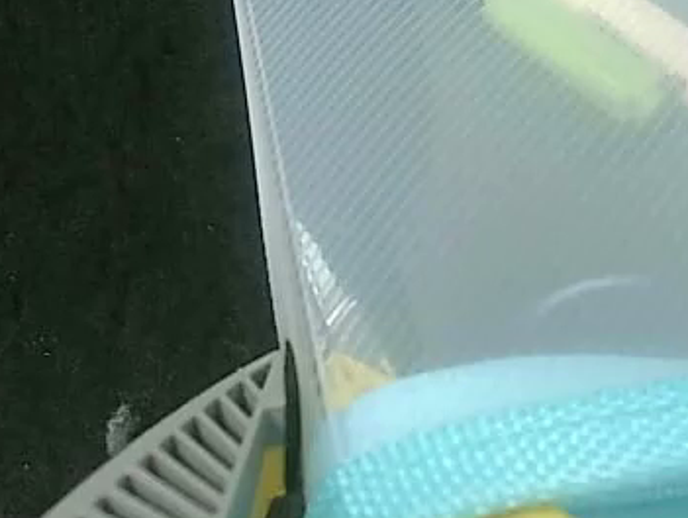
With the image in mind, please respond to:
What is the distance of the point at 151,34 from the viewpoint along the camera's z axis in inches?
9.02

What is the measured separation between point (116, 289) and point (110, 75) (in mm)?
54

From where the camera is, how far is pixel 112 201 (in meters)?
0.229

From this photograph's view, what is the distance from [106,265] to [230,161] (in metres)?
0.041

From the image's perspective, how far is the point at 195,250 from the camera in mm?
229

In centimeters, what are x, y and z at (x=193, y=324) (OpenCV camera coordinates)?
(-3.8, 1.7, 22.8)

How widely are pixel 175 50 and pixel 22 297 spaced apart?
73 mm

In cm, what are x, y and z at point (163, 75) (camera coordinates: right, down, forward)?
(-4.6, -4.7, 22.9)

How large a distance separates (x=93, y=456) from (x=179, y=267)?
0.052 meters

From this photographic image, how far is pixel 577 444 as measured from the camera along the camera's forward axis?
3.78 inches

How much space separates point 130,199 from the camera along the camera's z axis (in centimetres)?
22.9

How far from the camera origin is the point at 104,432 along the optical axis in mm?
229

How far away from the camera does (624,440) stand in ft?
0.317

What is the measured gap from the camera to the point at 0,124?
23.0 centimetres

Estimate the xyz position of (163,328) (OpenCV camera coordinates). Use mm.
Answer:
(-46, 18, 229)

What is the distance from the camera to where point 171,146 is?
22.9cm

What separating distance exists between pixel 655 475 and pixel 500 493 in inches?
0.70
